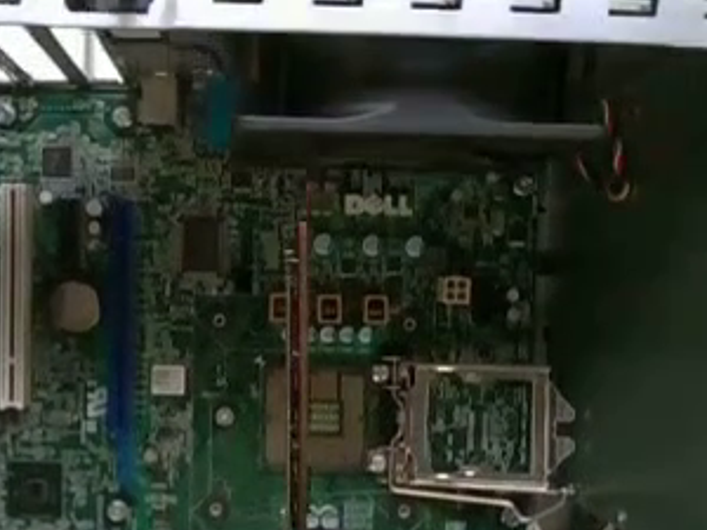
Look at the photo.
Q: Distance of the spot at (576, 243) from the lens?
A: 0.363 meters
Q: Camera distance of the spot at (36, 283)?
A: 0.349 meters
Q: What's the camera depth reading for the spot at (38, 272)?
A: 0.349 meters
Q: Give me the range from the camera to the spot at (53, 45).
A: 0.284 meters
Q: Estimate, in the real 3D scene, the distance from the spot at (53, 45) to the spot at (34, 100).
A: 0.072 meters
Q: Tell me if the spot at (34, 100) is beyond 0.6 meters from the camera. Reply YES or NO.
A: NO
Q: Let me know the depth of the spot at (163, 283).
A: 0.358 meters
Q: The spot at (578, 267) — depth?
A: 0.360 meters
